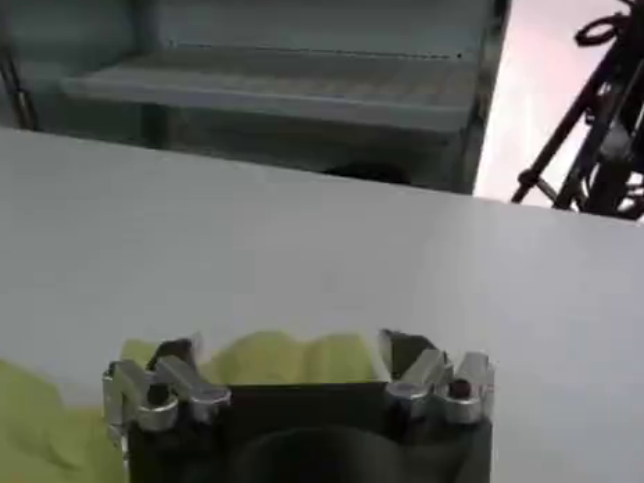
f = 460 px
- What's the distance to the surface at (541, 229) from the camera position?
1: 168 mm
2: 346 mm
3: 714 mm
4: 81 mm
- 2
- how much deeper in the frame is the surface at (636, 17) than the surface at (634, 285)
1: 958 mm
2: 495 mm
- 2
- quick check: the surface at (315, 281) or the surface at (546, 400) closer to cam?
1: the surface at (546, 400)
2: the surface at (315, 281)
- 1
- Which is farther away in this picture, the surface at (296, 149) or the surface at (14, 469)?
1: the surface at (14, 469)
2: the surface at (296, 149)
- 2
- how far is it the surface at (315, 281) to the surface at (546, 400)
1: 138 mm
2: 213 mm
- 1
